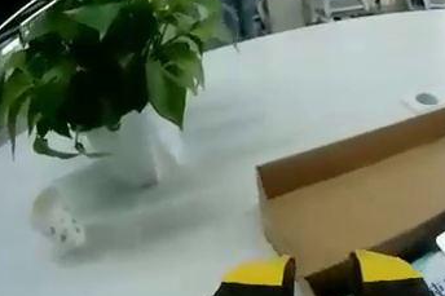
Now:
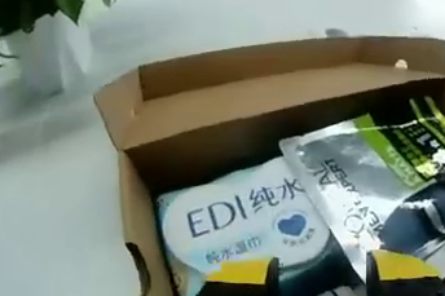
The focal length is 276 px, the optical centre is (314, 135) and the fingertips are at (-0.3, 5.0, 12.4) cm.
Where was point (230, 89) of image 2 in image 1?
[350, 181]
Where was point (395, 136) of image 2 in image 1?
out of view
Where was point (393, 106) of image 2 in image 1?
out of view
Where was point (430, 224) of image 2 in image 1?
out of view
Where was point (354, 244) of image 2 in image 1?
out of view
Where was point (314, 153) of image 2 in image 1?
out of view
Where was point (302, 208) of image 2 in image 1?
out of view
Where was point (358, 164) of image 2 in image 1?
out of view
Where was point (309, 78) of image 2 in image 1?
[423, 159]
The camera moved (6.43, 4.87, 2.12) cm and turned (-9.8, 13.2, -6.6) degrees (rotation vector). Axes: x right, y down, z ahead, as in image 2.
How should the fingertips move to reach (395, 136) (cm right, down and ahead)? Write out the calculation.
In image 1: out of view, so can't triangulate
Estimated depth ≈ 21.7 cm
Right of the camera = (x − centre x) × depth / focal length = (395 − 314) × 21.7 / 276 = 6.4 cm
Down from the camera = (y − centre y) × depth / focal length = (136 − 135) × 21.7 / 276 = 0.1 cm
Offset = (right, down, depth) − fingertips = (6.4, 0.1, 21.7) − (-0.3, 5.0, 12.4) = (6.7, -4.9, 9.3) cm
Would the fingertips close on that exact spot? no
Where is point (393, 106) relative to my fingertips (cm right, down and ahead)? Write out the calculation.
In image 1: out of view, so can't triangulate
Estimated depth ≈ 23.9 cm
Right of the camera ≈ 7.1 cm
Down from the camera ≈ -2.6 cm
Offset = (right, down, depth) − fingertips = (7.1, -2.6, 23.9) − (-0.3, 5.0, 12.4) = (7.4, -7.6, 11.5) cm
Would the fingertips close on that exact spot? no
